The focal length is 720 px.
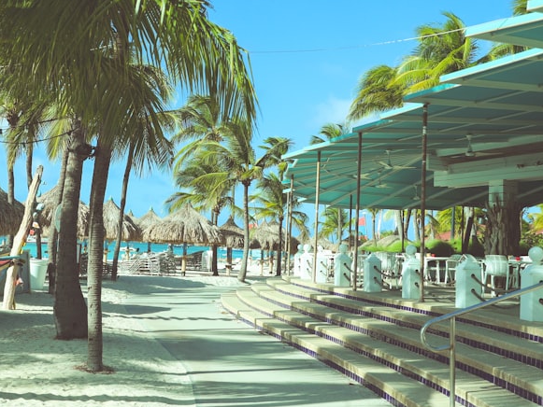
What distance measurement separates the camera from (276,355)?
33.0 feet

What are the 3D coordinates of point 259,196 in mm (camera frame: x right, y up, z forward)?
(-639, 368, 36527)

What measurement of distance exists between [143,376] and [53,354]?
1695 mm

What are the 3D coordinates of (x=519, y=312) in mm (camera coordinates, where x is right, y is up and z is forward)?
(2785, -1221, 8349)

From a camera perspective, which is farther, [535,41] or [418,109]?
[418,109]

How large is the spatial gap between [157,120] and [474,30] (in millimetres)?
3151

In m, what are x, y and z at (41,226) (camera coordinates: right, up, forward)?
(-8.93, -0.89, 27.37)

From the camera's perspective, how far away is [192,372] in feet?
28.7

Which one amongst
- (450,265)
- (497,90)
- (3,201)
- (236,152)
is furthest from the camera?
(236,152)

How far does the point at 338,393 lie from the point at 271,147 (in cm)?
2464

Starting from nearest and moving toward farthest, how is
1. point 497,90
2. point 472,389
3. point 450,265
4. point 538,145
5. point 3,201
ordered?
point 472,389 → point 497,90 → point 538,145 → point 450,265 → point 3,201

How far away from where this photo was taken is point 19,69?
7.05 m

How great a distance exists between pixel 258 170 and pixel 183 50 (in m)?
23.8

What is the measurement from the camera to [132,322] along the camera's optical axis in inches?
545

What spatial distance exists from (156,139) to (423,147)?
4012mm

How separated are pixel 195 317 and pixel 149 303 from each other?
331 centimetres

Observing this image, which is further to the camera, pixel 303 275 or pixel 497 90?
pixel 303 275

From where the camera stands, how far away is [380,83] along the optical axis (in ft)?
89.7

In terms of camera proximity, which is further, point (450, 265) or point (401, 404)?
point (450, 265)

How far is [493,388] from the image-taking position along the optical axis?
6.08 m

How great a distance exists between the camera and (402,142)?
13.5 metres

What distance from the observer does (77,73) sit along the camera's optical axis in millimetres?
6526

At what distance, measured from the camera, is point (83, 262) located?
23647mm
